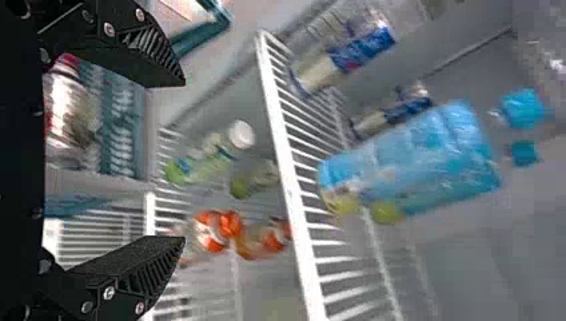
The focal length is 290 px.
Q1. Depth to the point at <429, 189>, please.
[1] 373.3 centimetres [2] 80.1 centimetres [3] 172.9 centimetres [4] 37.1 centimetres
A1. [4]

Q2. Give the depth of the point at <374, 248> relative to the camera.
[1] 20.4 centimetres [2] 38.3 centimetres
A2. [2]

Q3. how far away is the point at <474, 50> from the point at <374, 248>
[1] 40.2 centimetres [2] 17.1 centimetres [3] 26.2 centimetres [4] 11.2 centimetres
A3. [1]

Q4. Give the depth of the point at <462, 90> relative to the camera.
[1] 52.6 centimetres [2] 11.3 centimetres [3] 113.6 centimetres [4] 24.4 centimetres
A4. [1]

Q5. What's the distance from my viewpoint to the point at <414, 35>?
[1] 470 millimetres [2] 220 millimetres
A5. [1]

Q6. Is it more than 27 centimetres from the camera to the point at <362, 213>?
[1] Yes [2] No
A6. [1]

